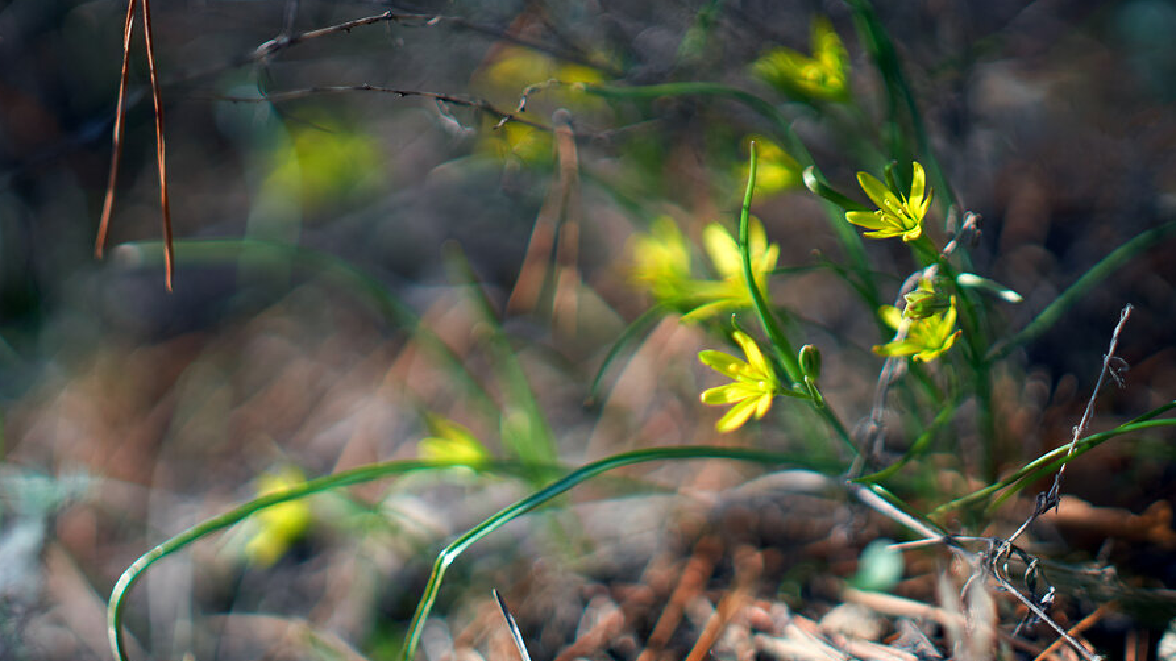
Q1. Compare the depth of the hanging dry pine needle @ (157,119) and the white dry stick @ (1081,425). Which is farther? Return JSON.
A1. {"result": "hanging dry pine needle"}

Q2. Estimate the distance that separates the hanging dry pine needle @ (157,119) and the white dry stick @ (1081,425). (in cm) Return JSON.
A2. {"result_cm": 16.6}

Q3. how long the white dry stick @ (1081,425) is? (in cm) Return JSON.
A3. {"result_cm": 4.4}

